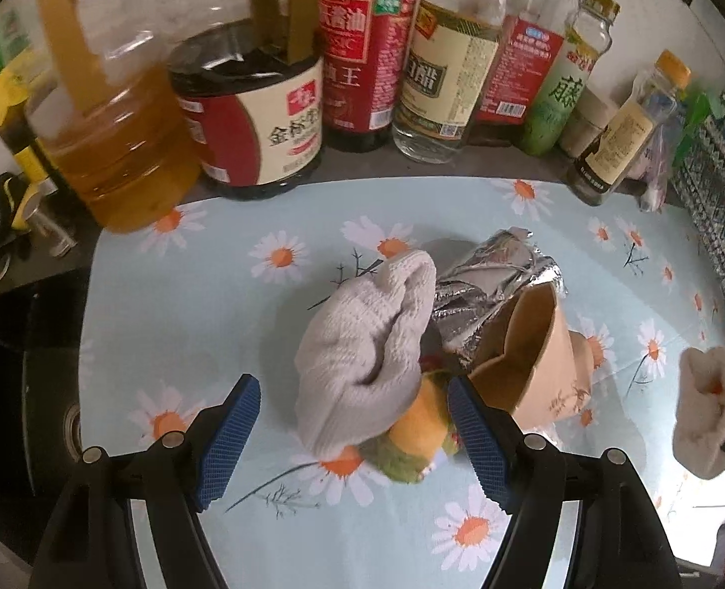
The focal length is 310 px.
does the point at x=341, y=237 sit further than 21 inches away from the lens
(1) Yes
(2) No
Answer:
2
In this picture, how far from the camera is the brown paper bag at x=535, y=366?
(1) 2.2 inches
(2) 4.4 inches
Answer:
2
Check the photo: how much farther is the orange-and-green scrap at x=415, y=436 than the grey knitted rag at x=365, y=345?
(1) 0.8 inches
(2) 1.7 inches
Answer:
1
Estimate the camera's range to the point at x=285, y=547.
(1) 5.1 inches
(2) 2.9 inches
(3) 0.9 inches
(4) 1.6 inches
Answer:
1
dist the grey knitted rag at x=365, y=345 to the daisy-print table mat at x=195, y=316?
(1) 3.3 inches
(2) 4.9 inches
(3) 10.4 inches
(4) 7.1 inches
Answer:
2
